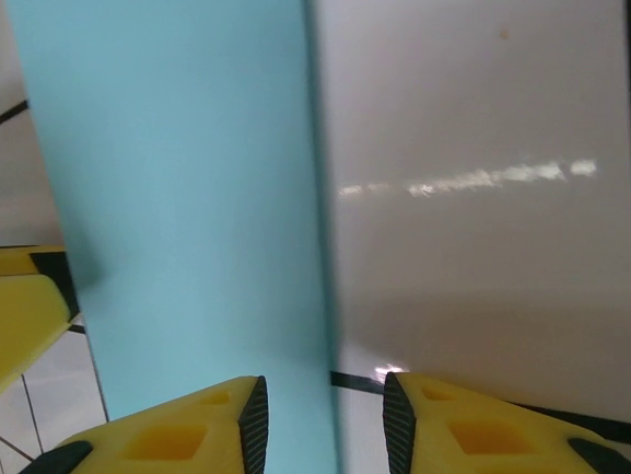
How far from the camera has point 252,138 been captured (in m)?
0.109

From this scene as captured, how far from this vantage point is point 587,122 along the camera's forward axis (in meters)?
0.067

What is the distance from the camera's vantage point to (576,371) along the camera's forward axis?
7.6 centimetres

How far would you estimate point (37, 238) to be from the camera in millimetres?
203

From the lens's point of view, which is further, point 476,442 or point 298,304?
point 298,304

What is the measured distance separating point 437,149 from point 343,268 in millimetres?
35

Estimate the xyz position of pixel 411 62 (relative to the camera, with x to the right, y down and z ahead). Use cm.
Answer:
(1.8, -3.3, 8.2)

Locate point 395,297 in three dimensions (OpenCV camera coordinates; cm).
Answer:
(1.7, 1.3, 9.4)

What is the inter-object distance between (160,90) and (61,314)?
0.231 ft

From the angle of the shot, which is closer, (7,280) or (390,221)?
(390,221)

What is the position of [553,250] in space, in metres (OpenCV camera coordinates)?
(0.041, 0.002, 0.074)

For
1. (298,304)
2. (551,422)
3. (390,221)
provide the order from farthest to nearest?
(298,304)
(390,221)
(551,422)

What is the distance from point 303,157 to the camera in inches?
3.99

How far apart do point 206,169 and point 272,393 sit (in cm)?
6.7

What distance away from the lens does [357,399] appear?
0.107 metres

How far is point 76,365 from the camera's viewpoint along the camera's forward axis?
0.675 ft

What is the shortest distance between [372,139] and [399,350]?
0.047 metres

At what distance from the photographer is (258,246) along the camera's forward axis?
115 mm

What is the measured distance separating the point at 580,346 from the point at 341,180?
5.6 cm

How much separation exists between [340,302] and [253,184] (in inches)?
1.49

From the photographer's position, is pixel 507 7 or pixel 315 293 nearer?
pixel 507 7

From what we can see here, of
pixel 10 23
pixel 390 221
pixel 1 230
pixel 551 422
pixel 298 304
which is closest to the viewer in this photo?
pixel 551 422

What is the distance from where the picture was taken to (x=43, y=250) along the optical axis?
0.544 feet
